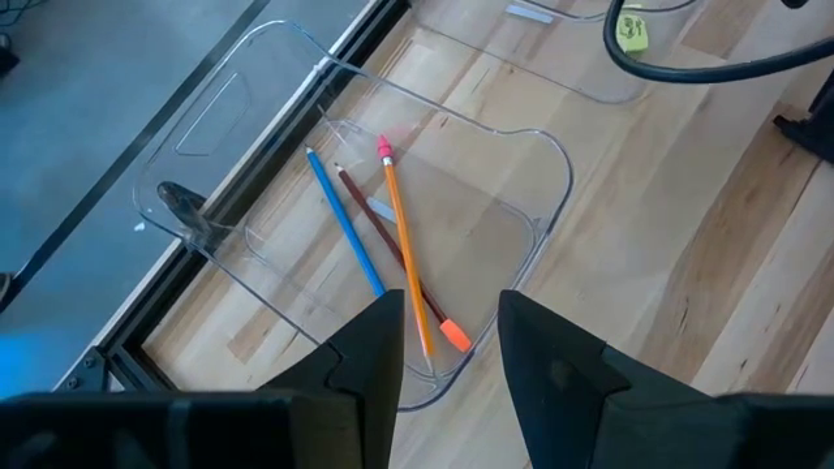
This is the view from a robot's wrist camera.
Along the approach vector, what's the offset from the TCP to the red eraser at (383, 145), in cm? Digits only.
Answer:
27.2
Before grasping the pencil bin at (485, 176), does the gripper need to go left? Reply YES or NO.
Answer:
NO.
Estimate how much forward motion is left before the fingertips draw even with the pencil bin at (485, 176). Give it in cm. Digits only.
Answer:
24.7
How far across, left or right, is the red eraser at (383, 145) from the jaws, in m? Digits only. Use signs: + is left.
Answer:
0.042
